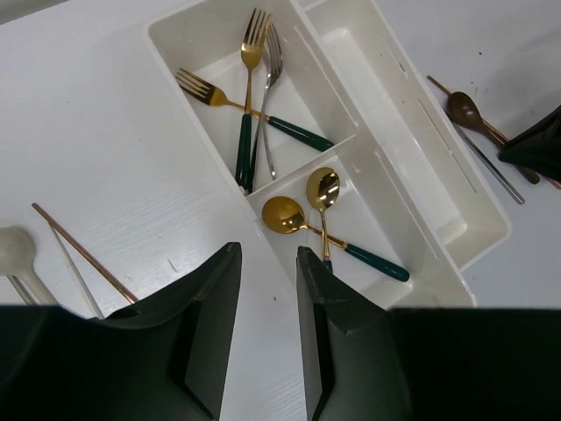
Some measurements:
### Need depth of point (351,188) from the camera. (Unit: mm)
403

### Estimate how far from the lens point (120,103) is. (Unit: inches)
14.8

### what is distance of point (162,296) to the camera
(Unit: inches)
3.5

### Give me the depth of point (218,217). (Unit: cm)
38.1

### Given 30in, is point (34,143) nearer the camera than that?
Yes.

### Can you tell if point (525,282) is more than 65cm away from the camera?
No.

